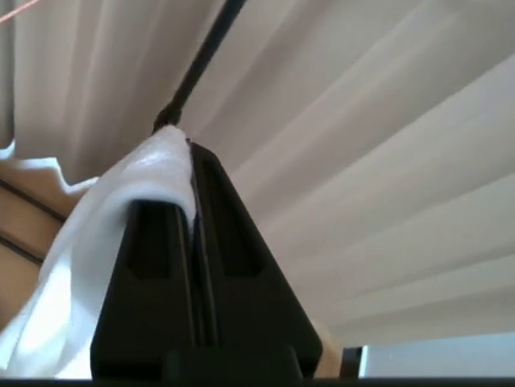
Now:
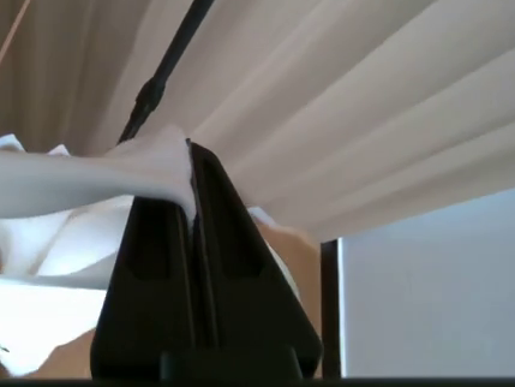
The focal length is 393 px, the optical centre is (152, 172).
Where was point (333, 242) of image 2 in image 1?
[357, 349]
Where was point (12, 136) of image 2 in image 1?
[54, 160]
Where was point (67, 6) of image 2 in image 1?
[122, 43]
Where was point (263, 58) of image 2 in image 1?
[294, 121]
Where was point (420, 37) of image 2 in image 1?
[457, 126]
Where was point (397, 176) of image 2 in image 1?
[434, 284]
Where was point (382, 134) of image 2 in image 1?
[416, 229]
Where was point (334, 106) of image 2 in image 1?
[364, 187]
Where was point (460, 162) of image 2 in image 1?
[508, 284]
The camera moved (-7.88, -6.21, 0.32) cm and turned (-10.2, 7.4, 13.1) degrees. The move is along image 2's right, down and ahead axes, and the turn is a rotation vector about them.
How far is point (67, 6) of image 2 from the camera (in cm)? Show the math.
Match in image 1: (122, 43)
Lens distortion: small
Without the rotation = (122, 43) rotated by (10.2, -7.4, -13.1) degrees = (26, -26)
Parallax in x = 26 − 67 = -41 px
Pixels from centre = 26 − 152 = -126 px
Depth = (focal length × move right − pixels from centre × move ahead) / parallax = (393 × (-7.88) − (-126) × 0.32) / (-41) = (-3096.84 − (-40.32)) / (-41) = -3056.52 / (-41) = 74.5 cm
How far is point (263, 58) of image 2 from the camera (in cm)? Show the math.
Match in image 1: (294, 121)
Lens distortion: small
Without the rotation = (294, 121) rotated by (10.2, -7.4, -13.1) degrees = (221, 25)
Parallax in x = 221 − 263 = -42 px
Pixels from centre = 221 − 152 = 69 px
Depth = (focal length × move right − pixels from centre × move ahead) / parallax = (393 × (-7.88) − 69 × 0.32) / (-42) = (-3096.84 − 22.08) / (-42) = -3118.92 / (-42) = 74.3 cm
